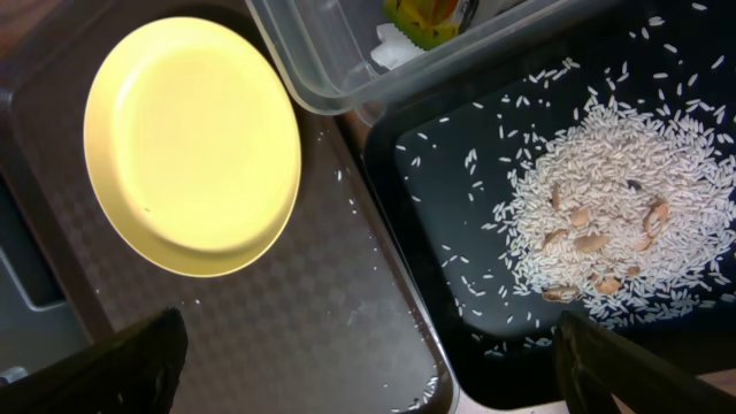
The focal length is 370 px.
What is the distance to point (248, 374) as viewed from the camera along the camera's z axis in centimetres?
31.0

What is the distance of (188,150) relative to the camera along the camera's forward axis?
0.943ft

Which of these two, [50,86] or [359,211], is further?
[50,86]

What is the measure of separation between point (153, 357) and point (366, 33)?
21.6 cm

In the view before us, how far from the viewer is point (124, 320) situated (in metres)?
0.337

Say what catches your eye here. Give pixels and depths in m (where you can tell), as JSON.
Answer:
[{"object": "yellow plate", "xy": [189, 145], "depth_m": 0.286}, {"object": "wrapper", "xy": [426, 17]}, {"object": "clear tub", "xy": [311, 69]}]

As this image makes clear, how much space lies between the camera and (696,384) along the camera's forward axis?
0.060 meters

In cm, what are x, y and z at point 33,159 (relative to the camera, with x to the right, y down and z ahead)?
(-29.9, -4.2, 33.4)

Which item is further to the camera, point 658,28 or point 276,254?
point 276,254

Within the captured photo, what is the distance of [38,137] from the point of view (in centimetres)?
32.8

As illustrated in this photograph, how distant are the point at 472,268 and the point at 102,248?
0.315 m

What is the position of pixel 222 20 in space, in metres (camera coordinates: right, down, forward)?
(-0.101, -0.132, 0.264)

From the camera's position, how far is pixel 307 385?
0.973ft

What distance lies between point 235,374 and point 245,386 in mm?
14

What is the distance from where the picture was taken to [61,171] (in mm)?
328

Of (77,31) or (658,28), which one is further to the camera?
(77,31)

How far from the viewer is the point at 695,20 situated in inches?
7.63

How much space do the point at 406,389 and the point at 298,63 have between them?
0.235 meters
